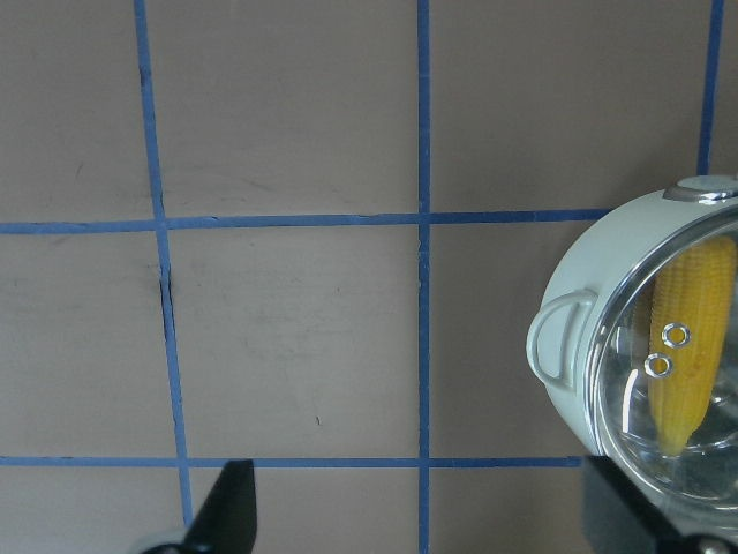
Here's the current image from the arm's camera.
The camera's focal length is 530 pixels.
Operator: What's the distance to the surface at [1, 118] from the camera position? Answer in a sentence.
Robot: I'd say 47.5 cm.
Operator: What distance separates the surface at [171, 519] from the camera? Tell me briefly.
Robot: About 54.6 cm.
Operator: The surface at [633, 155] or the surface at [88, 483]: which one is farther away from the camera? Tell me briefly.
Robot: The surface at [88, 483], by depth.
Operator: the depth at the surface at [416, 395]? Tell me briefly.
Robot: 51.0 cm, roughly.
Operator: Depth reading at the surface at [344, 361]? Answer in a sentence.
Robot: Its depth is about 50.7 cm.
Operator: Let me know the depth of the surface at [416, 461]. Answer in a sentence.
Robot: It's 52.3 cm away.
